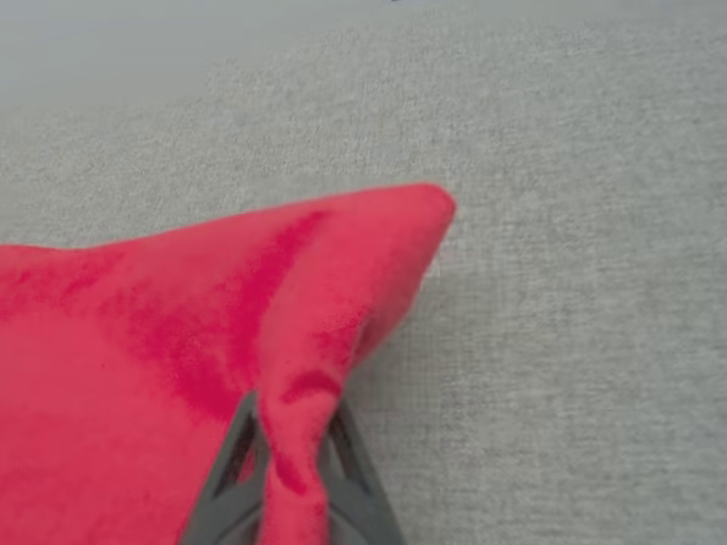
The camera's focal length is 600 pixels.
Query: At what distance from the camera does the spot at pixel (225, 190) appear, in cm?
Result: The spot at pixel (225, 190) sits about 19.9 centimetres away.
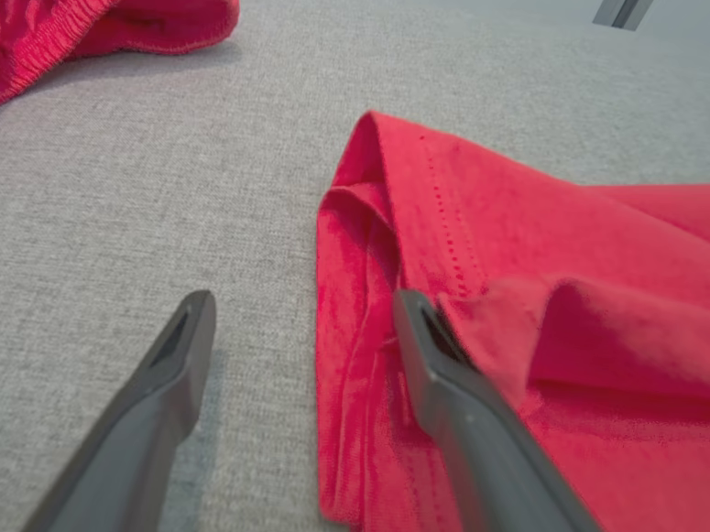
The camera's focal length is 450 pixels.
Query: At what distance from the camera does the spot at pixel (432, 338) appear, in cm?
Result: The spot at pixel (432, 338) sits about 9.1 centimetres away.
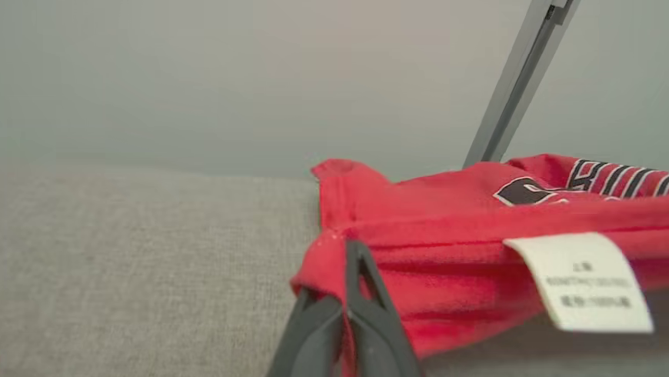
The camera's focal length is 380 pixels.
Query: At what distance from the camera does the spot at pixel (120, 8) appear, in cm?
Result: The spot at pixel (120, 8) sits about 43.0 centimetres away.
